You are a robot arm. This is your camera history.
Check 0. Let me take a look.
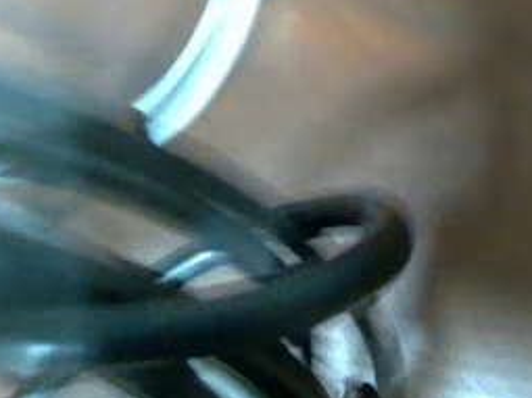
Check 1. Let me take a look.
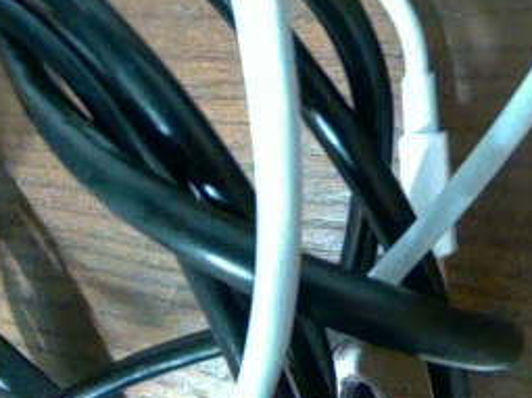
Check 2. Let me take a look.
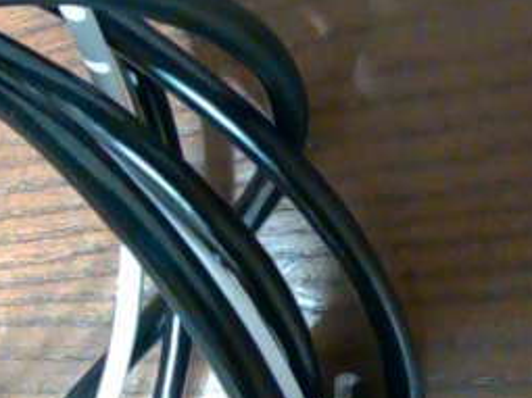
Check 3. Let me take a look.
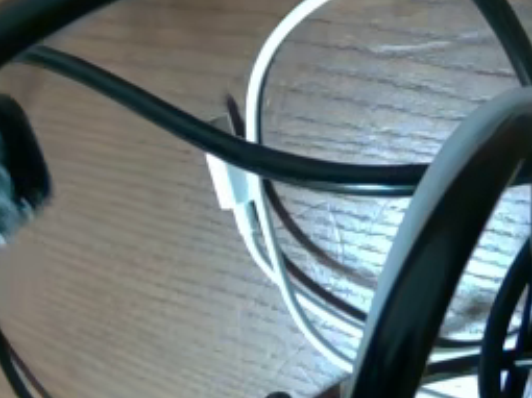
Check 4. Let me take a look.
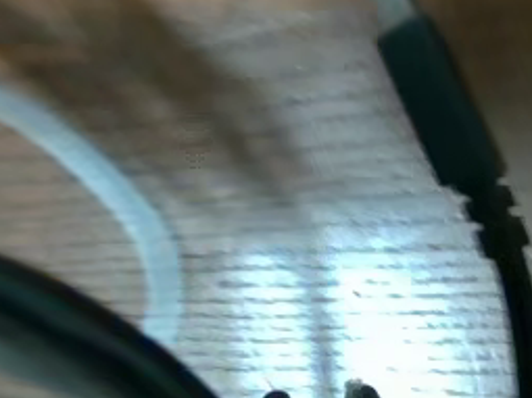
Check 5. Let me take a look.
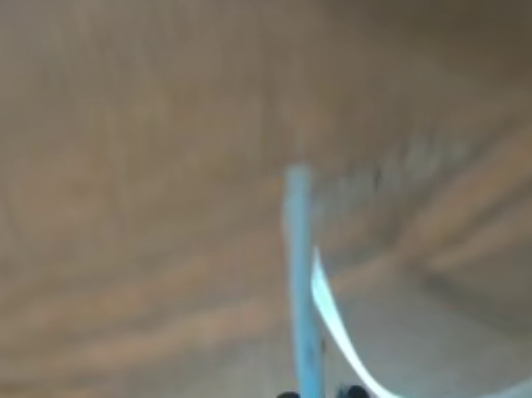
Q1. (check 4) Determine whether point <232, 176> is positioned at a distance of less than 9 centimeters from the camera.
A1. no

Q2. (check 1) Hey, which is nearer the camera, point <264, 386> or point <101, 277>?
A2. point <264, 386>

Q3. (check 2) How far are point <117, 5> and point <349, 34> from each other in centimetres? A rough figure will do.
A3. 3 centimeters

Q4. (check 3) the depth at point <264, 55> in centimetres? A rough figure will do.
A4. 16 centimeters

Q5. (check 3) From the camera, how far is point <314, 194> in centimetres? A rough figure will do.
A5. 17 centimeters

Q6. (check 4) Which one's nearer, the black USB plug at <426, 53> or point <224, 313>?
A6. the black USB plug at <426, 53>

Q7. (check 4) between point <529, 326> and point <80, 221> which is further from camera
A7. point <80, 221>

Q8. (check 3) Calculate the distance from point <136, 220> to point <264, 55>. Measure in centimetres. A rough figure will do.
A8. 7 centimeters

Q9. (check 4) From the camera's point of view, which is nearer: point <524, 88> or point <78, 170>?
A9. point <524, 88>

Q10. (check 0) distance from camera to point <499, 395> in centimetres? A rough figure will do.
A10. 12 centimeters

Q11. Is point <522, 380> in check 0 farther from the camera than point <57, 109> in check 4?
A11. no

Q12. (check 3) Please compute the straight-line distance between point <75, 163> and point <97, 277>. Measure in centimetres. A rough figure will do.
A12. 4 centimeters

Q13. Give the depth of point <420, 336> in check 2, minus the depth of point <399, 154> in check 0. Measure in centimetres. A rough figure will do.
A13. -3 centimeters

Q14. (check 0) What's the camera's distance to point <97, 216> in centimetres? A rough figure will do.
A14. 15 centimeters

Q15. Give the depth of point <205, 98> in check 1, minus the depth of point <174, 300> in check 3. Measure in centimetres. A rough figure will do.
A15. -9 centimeters

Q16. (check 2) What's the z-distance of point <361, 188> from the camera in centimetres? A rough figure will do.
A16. 9 centimeters

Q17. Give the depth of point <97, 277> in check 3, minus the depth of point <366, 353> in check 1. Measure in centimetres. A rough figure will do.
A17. 12 centimeters

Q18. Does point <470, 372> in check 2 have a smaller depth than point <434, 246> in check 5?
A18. yes

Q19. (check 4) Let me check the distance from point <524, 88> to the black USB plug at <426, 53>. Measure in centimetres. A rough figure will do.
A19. 2 centimeters

